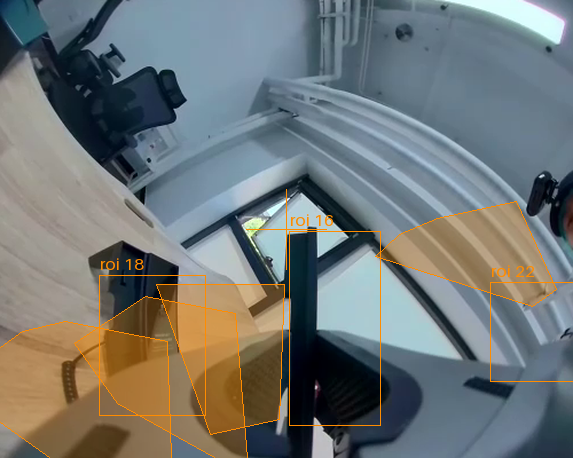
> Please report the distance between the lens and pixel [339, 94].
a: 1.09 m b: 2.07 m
a: 1.09 m
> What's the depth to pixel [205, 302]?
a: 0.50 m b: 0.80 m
a: 0.50 m
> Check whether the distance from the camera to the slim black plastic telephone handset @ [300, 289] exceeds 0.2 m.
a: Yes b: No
b: No
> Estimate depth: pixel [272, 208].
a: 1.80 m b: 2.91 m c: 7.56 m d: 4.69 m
a: 1.80 m
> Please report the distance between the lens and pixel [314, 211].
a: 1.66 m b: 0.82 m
a: 1.66 m
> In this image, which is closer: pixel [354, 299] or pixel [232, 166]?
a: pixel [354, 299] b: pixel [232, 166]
a: pixel [354, 299]
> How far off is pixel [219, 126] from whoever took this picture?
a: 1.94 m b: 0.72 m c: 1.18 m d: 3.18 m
a: 1.94 m
